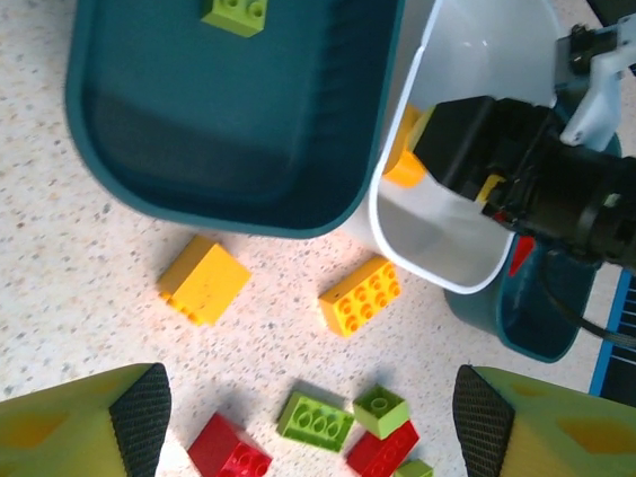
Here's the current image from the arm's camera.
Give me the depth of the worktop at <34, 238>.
219 mm

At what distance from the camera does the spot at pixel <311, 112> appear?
298 mm

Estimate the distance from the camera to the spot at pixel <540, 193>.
250 mm

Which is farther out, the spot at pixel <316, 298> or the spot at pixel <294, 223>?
the spot at pixel <316, 298>

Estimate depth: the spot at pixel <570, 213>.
239 mm

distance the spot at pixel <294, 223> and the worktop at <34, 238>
135 mm

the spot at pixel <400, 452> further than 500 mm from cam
no

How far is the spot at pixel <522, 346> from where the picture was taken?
429 mm

